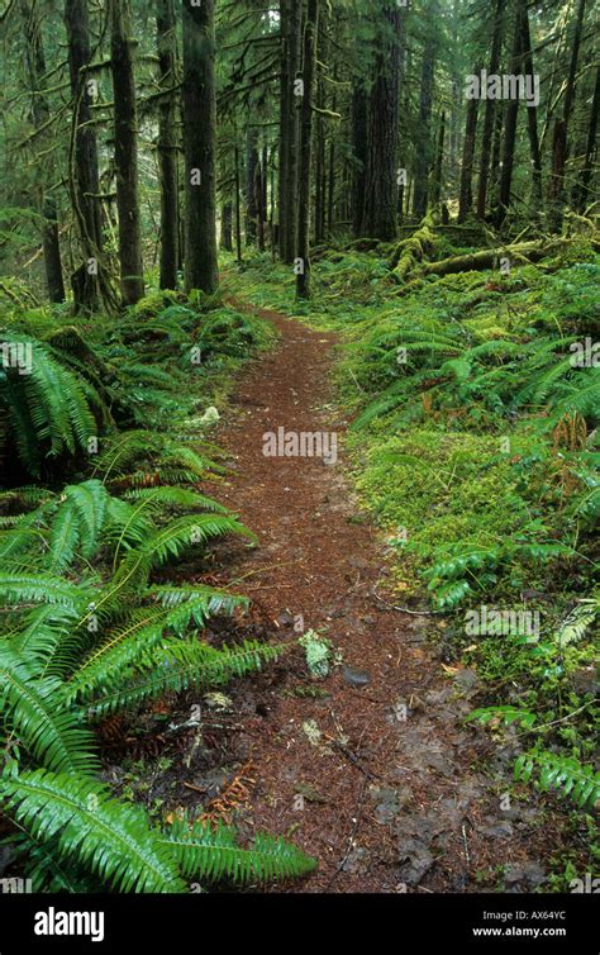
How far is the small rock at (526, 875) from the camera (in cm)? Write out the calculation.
Edge pixels: (502, 877), (545, 877)
Physical size ≈ 15.9 cm
Apparent size = 545 − 502 = 43 px
Focal length ≈ 590 px
Distance from the camera = focal length × physical size ÷ apparent size = 590 × 15.9 ÷ 43 = 218.2 cm
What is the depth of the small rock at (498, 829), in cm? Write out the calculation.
Edge pixels: (478, 830), (513, 829)
Physical size ≈ 14.0 cm
Apparent size = √((513 − 478)² + (830 − 829)²) = 35 px
Distance from the camera = focal length × physical size ÷ apparent size = 590 × 14.0 ÷ 35 = 236.0 cm
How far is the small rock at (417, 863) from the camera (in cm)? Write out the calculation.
Edge pixels: (415, 838), (415, 887)
Physical size ≈ 19.0 cm
Apparent size = 887 − 838 = 49 px
Distance from the camera = focal length × physical size ÷ apparent size = 590 × 19.0 ÷ 49 = 228.8 cm
